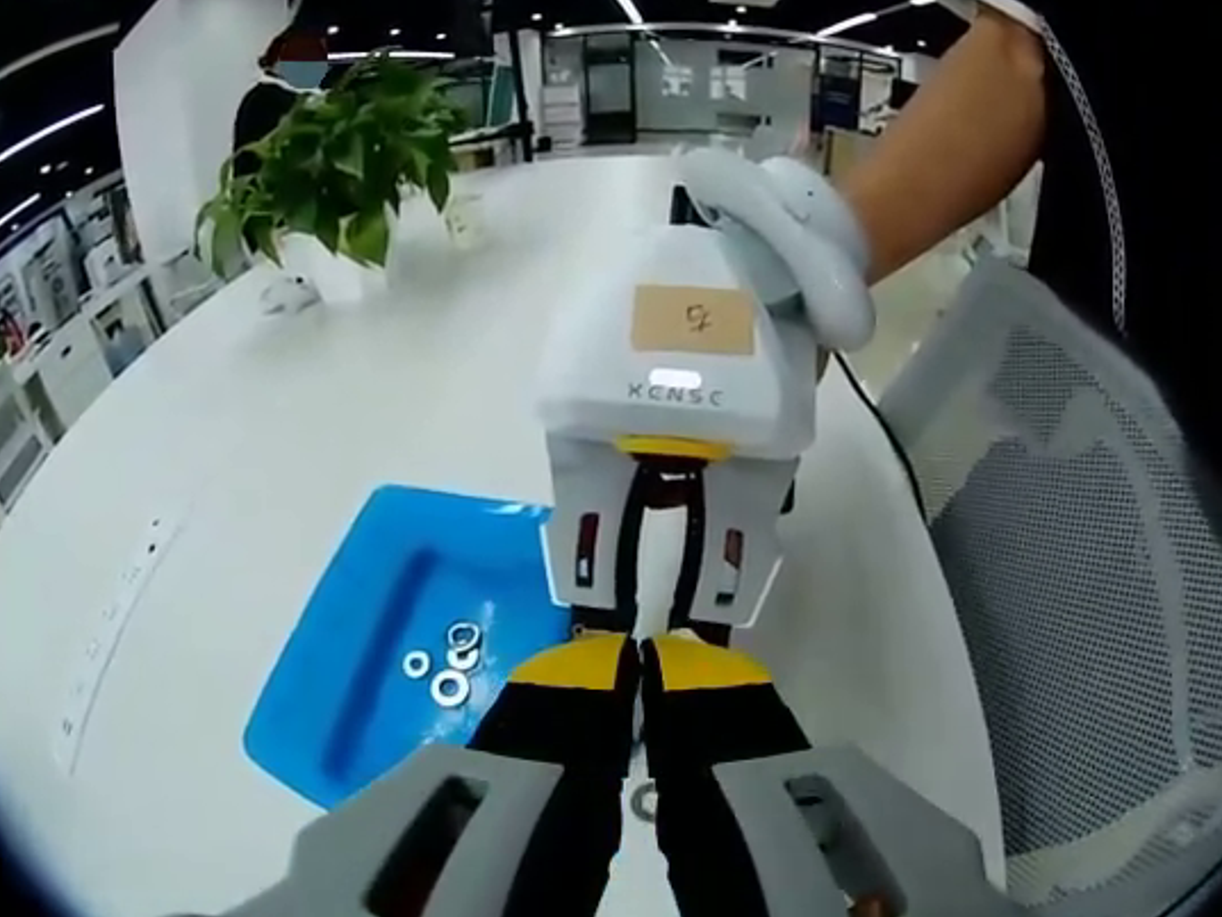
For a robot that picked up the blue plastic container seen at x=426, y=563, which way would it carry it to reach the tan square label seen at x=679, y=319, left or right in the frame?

Right

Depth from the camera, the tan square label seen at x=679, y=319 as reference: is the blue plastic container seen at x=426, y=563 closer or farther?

Farther

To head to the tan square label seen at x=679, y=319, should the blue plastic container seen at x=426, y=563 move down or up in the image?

Up

